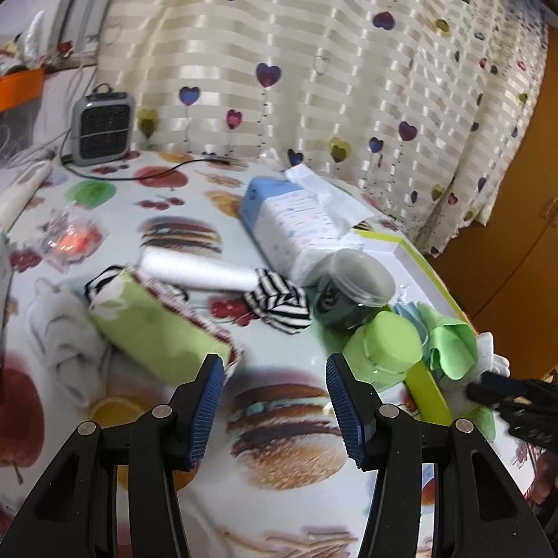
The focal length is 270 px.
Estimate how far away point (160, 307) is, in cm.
16.7
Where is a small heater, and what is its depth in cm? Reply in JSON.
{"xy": [103, 117], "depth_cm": 30.2}
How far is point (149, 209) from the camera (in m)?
0.306
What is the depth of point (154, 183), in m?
0.360
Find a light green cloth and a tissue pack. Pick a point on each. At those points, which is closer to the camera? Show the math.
Light green cloth: pixel (451, 338), depth ~ 20.9 cm
Tissue pack: pixel (294, 233), depth ~ 24.7 cm
Depths: 20.9 < 24.7
Closer to the camera: light green cloth
